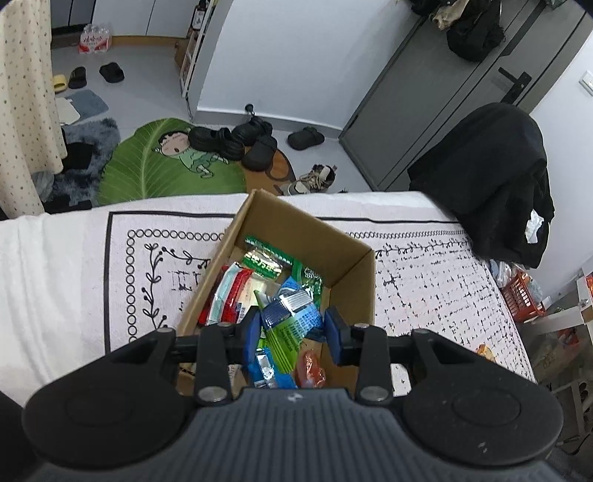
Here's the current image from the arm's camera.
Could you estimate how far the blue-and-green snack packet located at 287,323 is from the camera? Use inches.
Approximately 5.5 inches.
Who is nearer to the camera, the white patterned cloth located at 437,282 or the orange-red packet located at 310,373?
The orange-red packet sits closer.
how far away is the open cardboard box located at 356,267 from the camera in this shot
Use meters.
It's roughly 0.315 meters from the lens.
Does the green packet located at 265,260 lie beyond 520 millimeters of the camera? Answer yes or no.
No
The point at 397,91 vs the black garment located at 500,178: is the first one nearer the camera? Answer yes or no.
No
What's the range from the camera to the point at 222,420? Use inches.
Roughly 2.0 inches.
